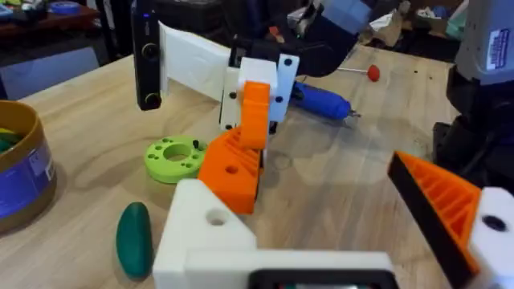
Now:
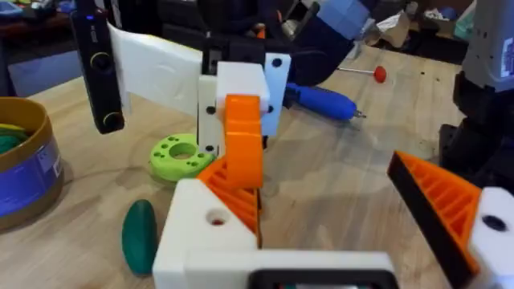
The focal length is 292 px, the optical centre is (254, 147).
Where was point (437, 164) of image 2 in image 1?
[435, 163]
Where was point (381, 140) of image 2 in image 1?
[375, 139]
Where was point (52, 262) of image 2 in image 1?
[45, 267]
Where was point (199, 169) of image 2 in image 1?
[195, 170]
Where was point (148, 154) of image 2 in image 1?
[142, 156]
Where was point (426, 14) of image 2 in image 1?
[419, 12]
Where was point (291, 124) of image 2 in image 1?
[286, 123]
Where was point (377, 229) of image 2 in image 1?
[372, 227]
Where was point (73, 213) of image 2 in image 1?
[66, 217]
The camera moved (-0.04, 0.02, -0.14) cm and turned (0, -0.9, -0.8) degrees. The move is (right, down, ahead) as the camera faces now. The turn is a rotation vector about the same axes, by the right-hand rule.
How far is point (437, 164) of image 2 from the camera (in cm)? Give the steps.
In image 1: (435, 163)
Lens distortion: small
Corrected for the turn = (435, 163) rotated by (0, 0.9, 0.8) degrees = (441, 166)
Parallax in x = 441 − 437 = 4 px, too small to triangulate
Estimated depth ≈ 46.0 cm
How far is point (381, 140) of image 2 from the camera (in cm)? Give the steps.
In image 1: (375, 139)
Lens distortion: small
Corrected for the turn = (375, 139) rotated by (0, 0.9, 0.8) degrees = (381, 141)
Parallax in y = 141 − 140 = 1 px, too small to triangulate
Estimated depth ≈ 50.2 cm
